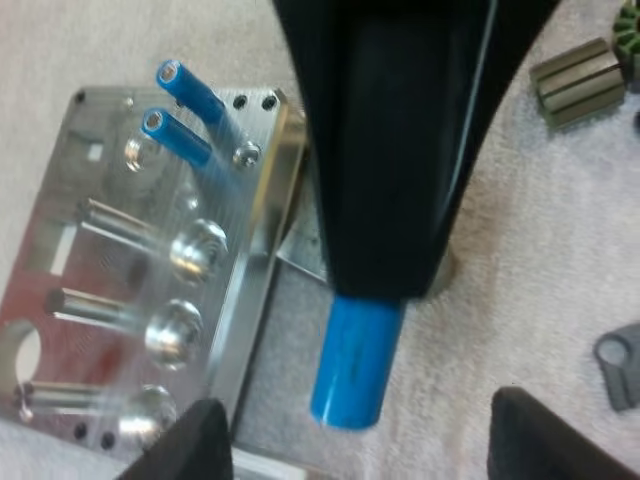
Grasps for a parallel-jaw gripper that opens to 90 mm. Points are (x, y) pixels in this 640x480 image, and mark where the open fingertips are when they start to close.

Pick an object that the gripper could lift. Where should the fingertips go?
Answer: [[59, 431], [70, 366]]

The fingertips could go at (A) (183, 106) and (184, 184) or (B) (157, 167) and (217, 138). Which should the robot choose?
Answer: B

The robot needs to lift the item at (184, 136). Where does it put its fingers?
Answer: [[144, 151], [227, 133]]

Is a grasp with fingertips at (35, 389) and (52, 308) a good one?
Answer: No

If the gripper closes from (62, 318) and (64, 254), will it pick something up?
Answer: No

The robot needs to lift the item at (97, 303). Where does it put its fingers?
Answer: [[84, 340], [102, 281]]

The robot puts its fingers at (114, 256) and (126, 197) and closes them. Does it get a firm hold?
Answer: Yes

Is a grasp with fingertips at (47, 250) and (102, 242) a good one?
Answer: No

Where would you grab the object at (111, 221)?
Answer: [[105, 255], [132, 198]]

